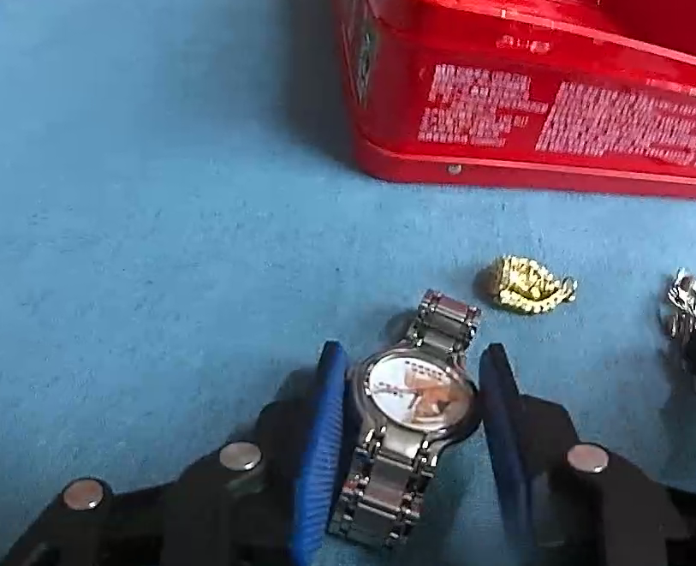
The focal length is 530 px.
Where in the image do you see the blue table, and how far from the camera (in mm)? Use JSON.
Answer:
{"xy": [69, 186], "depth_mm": 162}

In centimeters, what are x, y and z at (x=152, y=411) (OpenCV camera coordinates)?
(-4.8, 3.2, 12.1)

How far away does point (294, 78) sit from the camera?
0.217 meters

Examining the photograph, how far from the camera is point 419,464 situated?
0.336ft

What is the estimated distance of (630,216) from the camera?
0.190 m

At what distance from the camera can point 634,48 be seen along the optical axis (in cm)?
14.0

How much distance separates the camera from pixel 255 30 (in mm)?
242

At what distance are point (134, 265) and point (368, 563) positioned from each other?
102 mm

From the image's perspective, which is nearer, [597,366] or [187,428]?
[187,428]

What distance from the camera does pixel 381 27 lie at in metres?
0.147

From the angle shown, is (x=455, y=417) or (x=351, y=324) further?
(x=351, y=324)

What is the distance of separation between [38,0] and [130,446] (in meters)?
0.289

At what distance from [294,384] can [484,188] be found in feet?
0.343

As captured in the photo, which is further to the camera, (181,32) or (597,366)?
(181,32)

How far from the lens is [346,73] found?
0.688ft

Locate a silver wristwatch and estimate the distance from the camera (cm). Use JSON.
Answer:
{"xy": [407, 413], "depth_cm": 10.7}

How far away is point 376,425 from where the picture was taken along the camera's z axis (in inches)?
4.17

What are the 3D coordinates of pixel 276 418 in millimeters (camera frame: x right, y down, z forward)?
(-14, 25, 97)

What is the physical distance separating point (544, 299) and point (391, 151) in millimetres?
70
